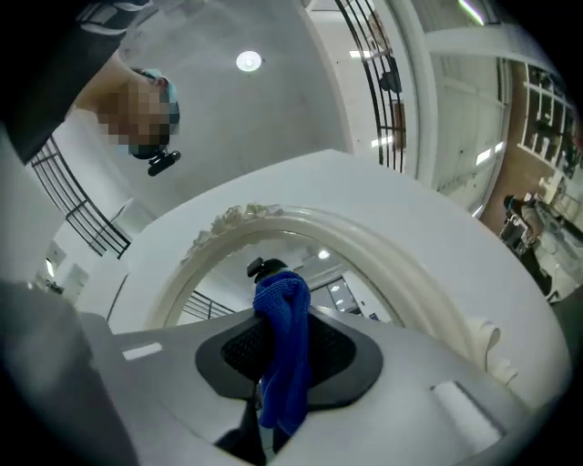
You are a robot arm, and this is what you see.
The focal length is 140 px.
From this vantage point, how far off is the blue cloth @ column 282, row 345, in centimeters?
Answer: Approximately 8.0 centimeters.
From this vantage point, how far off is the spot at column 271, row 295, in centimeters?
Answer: Approximately 8.6 centimeters.
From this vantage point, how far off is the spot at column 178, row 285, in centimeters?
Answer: Approximately 27.6 centimeters.
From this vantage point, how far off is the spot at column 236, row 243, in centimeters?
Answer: Approximately 35.1 centimeters.
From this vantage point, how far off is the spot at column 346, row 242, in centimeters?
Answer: Approximately 18.2 centimeters.
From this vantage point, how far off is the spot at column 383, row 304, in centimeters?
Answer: Approximately 14.2 centimeters.
